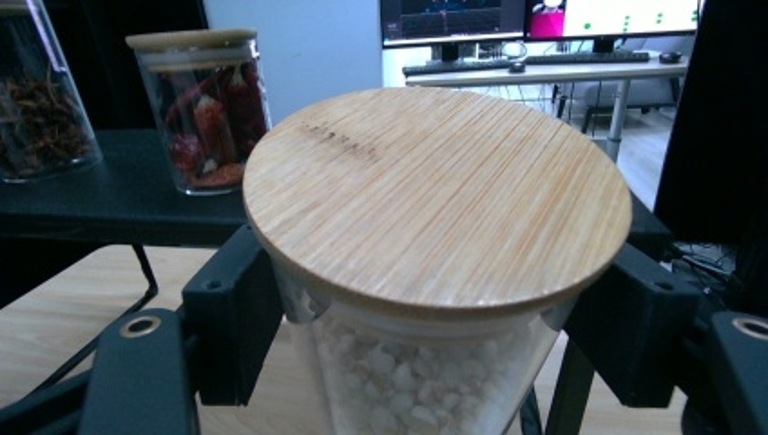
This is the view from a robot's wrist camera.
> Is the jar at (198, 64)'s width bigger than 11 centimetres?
no
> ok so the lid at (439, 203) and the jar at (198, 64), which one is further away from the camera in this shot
the jar
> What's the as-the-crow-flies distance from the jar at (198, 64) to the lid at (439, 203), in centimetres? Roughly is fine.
~15 centimetres
